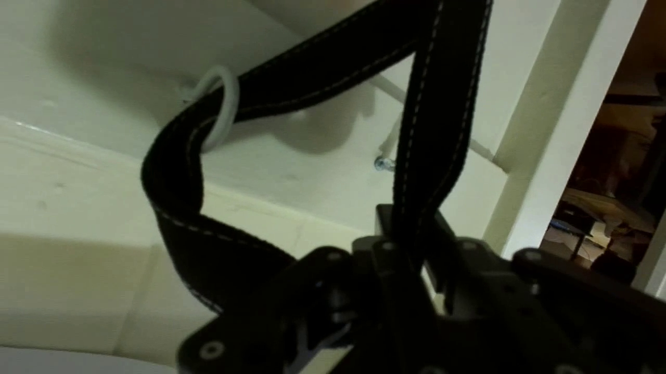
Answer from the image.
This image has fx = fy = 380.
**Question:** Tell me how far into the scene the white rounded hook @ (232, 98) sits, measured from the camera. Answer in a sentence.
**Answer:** Its depth is about 5.8 inches.

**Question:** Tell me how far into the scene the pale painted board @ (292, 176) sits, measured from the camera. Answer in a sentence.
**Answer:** Its depth is about 8.6 inches.

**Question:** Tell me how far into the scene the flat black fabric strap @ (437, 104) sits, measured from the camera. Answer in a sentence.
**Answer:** Its depth is about 5.2 inches.

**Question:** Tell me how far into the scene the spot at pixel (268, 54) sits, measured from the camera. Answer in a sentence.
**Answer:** Its depth is about 7.5 inches.

